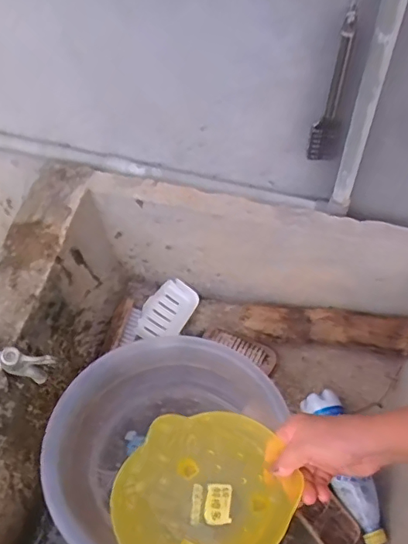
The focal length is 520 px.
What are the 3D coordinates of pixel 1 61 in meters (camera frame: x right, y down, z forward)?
(-0.283, -0.286, 0.799)

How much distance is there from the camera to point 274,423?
73.2 cm

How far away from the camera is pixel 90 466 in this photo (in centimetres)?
75.1

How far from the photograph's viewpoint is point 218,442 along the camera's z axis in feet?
1.826

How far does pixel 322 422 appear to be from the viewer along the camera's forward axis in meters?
0.489

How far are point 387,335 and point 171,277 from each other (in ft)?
1.245

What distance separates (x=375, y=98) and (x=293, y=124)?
12.0cm

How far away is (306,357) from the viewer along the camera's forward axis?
87.5cm

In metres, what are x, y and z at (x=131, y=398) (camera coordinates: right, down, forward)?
(-0.118, 0.209, 0.827)

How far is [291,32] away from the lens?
640mm

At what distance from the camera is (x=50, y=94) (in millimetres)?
823

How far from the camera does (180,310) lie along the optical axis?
36.44 inches

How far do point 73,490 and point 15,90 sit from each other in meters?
0.588

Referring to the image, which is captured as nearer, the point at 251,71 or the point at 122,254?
the point at 251,71

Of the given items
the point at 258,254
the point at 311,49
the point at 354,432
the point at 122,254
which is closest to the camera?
the point at 354,432

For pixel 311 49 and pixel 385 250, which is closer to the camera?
pixel 311 49

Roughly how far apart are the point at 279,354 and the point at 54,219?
42.0 cm

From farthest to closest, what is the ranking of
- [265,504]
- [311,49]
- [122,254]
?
[122,254] > [311,49] > [265,504]

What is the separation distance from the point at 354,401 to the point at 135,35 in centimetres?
61.0

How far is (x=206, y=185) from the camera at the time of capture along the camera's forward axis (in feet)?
2.878

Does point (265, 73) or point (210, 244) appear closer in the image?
point (265, 73)

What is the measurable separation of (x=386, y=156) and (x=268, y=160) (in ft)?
0.557

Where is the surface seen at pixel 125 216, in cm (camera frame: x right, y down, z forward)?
(-12.4, -8.3, 86.5)
